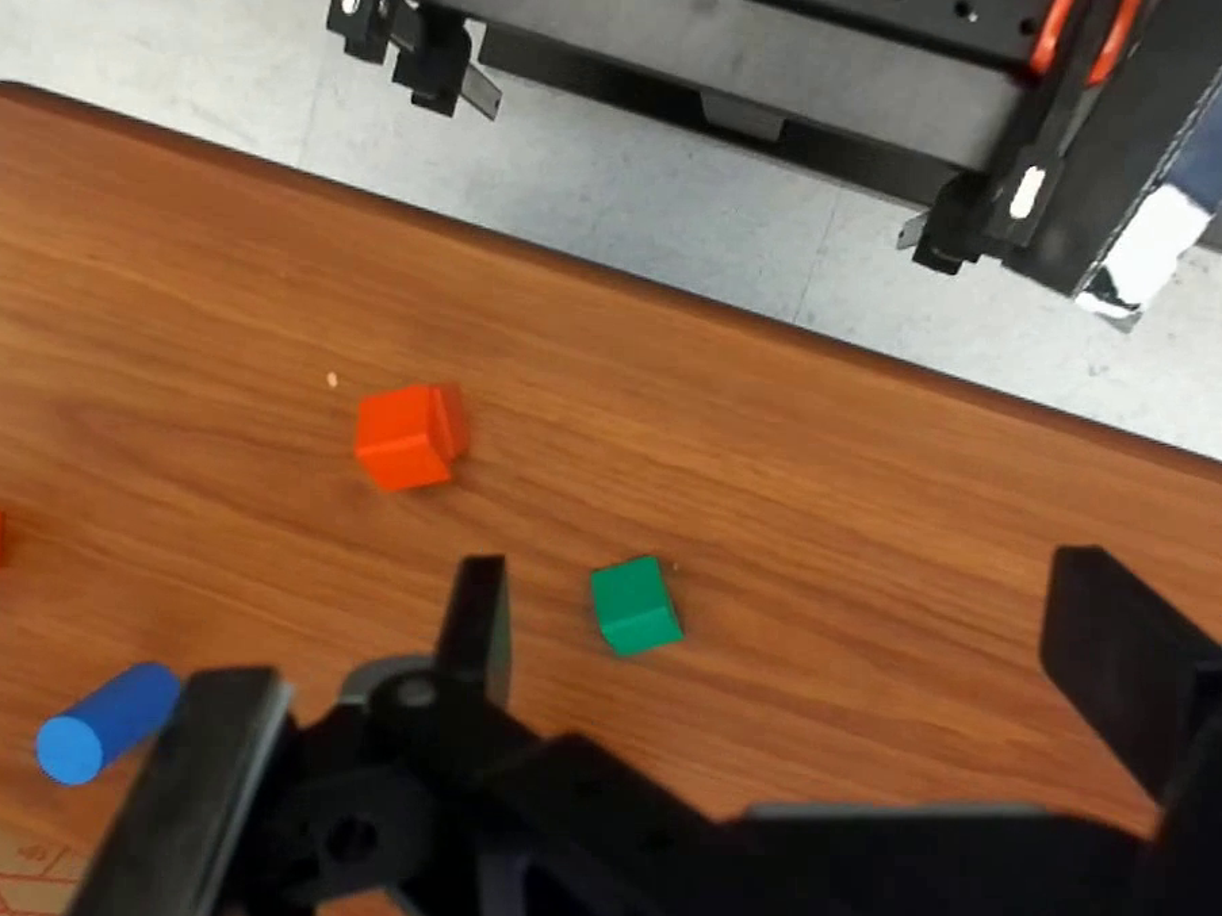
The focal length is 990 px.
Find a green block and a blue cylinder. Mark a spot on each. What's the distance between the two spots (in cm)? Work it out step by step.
Green block: at (634, 606), depth ~ 40.6 cm
Blue cylinder: at (122, 711), depth ~ 41.8 cm
Offset in the image plane ~ 21.9 cm
Depth offset = 41.8 - 40.6 = 1.2 cm
Distance = sqrt(offset in the image plane**2 + depth offset**2) = sqrt(21.9**2 + 1.2**2) = 21.9 cm
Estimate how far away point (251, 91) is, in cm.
110.2
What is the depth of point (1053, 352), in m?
1.080
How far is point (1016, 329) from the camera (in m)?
1.081
